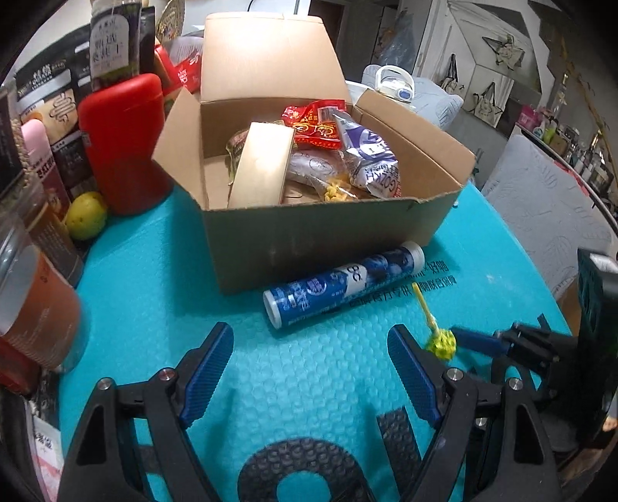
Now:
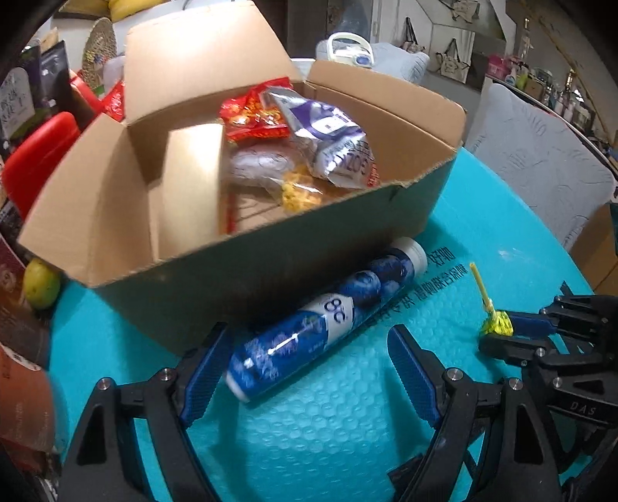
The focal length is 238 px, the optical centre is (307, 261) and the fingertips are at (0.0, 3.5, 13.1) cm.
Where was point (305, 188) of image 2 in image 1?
[346, 192]
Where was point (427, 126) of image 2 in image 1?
[444, 164]
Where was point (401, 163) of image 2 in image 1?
[419, 187]
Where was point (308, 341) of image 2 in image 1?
[332, 287]
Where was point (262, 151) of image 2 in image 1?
[314, 156]
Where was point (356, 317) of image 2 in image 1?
[368, 282]
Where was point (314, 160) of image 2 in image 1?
[356, 173]
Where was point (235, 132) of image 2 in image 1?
[295, 135]
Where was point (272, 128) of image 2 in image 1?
[326, 139]
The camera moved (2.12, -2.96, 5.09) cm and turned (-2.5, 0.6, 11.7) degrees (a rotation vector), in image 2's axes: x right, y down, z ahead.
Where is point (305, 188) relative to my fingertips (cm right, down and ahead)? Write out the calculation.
Same point in image 1: (346, 192)
Lens distortion: small
Without the rotation = (346, 192) rotated by (2.5, -0.6, -11.7) degrees = (328, 174)
Disparity in x = 328 - 305 = 23 px
Pixels from centre = 328 - 307 = 21 px
Depth = (focal length * move right - pixels from centre * move ahead) / disparity = (238 * 2.12 - 21 * 5.09) / 23 = (504.56 - 106.89) / 23 = 397.67 / 23 = 17.3 cm
Right of the camera ~ -0.2 cm
Down from the camera ~ -5.5 cm
Offset = (right, down, depth) - fingertips = (-0.2, -5.5, 17.3) - (0.0, 3.5, 13.1) = (-0.2, -9.0, 4.2) cm
Between the fingers? no
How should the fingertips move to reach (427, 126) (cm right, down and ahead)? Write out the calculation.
Same point in image 1: (444, 164)
Lens distortion: too large to triangulate
Estimated depth ~ 15.3 cm
Right of the camera ~ 9.8 cm
Down from the camera ~ -11.0 cm
Offset = (right, down, depth) - fingertips = (9.8, -11.0, 15.3) - (0.0, 3.5, 13.1) = (9.8, -14.5, 2.2) cm
Between the fingers? no
